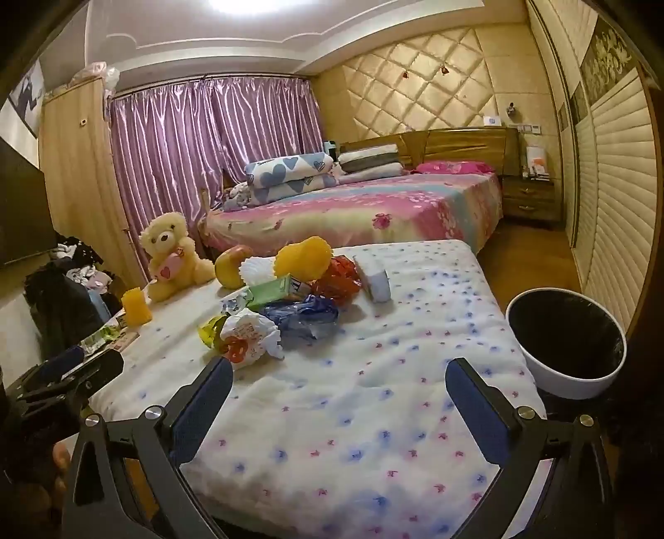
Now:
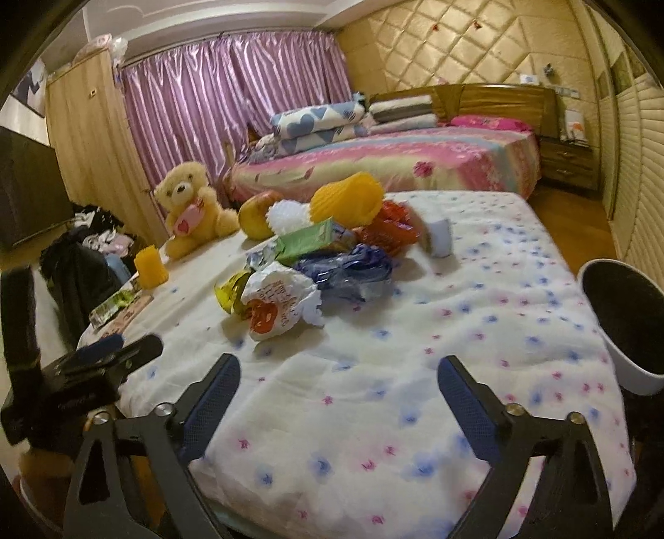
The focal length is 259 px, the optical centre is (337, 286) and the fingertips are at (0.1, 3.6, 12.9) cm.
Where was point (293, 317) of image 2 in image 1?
[260, 350]
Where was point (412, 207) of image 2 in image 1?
[357, 262]
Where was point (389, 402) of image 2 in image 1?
[329, 410]
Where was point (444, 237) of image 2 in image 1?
[383, 286]
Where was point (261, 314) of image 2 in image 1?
[235, 348]
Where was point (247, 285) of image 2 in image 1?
[224, 326]
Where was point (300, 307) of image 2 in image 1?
[264, 342]
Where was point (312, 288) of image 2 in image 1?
[273, 328]
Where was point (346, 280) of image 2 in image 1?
[299, 322]
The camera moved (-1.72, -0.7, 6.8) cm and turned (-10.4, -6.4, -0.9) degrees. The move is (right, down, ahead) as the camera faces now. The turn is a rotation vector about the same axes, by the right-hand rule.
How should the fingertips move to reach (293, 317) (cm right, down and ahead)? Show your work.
Same point in image 1: (260, 350)
Lens distortion: too large to triangulate
Depth by eye ≈ 21.8 cm
Right of the camera = (x - centre x) × depth / focal length = (293 - 337) × 21.8 / 259 = -3.7 cm
Down from the camera = (y - centre y) × depth / focal length = (317 - 286) × 21.8 / 259 = 2.6 cm
Offset = (right, down, depth) - fingertips = (-3.7, 2.6, 21.8) - (0.1, 3.6, 12.9) = (-3.8, -1.0, 8.9) cm
Between the fingers? no
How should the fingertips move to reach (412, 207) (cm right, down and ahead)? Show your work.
Same point in image 1: (357, 262)
Lens distortion: too large to triangulate
Depth by eye ≈ 28.9 cm
Right of the camera ≈ 9.0 cm
Down from the camera ≈ -9.5 cm
Offset = (right, down, depth) - fingertips = (9.0, -9.5, 28.9) - (0.1, 3.6, 12.9) = (8.9, -13.1, 16.0) cm
Between the fingers? no
